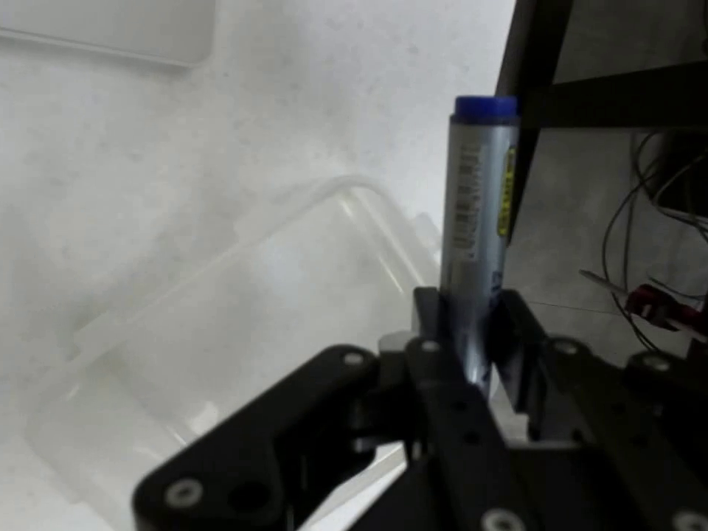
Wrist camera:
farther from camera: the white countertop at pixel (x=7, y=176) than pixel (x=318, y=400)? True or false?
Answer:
True.
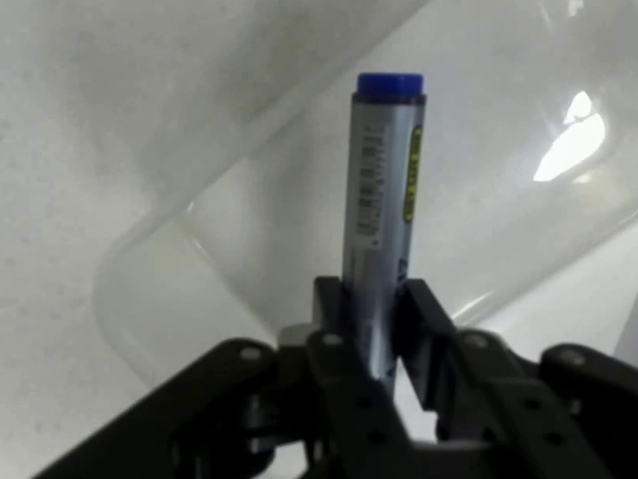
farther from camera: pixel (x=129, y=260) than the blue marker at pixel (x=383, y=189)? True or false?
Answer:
True.
